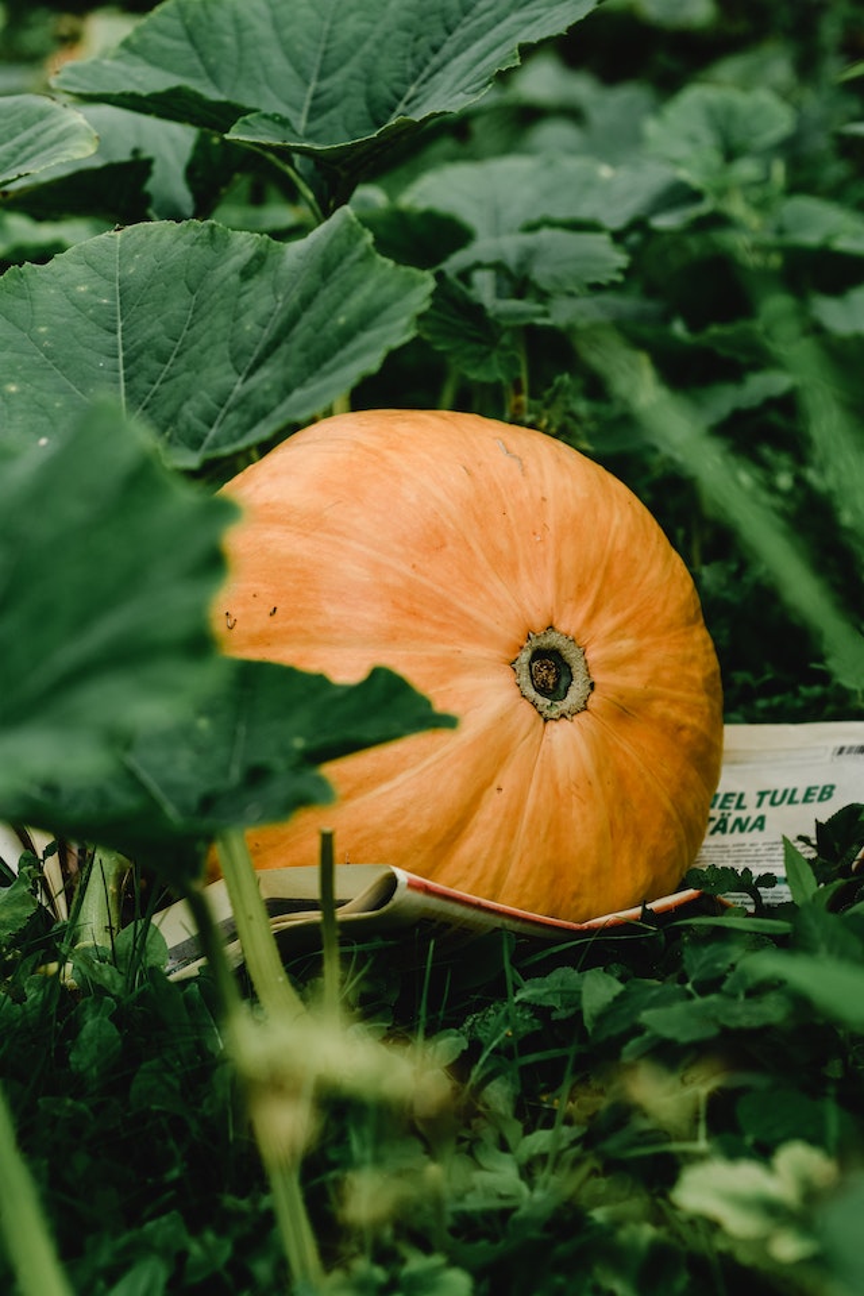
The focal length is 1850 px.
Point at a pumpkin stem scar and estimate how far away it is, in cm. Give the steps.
Pixel: (552, 674)
Edges: (537, 635), (570, 717)
Span in pixels = sqrt((570 - 537)**2 + (717 - 635)**2) = 88 px
Actual span ~ 5.5 cm
Distance = focal length * actual span / span in pixels = 1850 * 5.5 / 88 = 115.6 cm
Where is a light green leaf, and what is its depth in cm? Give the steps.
Pixel: (540, 193)
Edges: (400, 199), (672, 182)
Span in pixels = sqrt((672 - 400)**2 + (199 - 182)**2) = 273 px
Actual span ~ 26.0 cm
Distance = focal length * actual span / span in pixels = 1850 * 26.0 / 273 = 176.2 cm
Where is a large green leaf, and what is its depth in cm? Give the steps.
Pixel: (230, 755)
Edges: (27, 820), (420, 694)
Span in pixels = sqrt((420 - 27)**2 + (820 - 694)**2) = 413 px
Actual span ~ 18.4 cm
Distance = focal length * actual span / span in pixels = 1850 * 18.4 / 413 = 82.4 cm
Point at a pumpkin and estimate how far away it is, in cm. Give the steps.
Pixel: (485, 652)
Edges: (303, 434), (671, 887)
Span in pixels = sqrt((671 - 303)**2 + (887 - 434)**2) = 584 px
Actual span ~ 36.0 cm
Distance = focal length * actual span / span in pixels = 1850 * 36.0 / 584 = 114.0 cm
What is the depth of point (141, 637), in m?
0.723
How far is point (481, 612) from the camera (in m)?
1.134
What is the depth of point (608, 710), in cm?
115.5
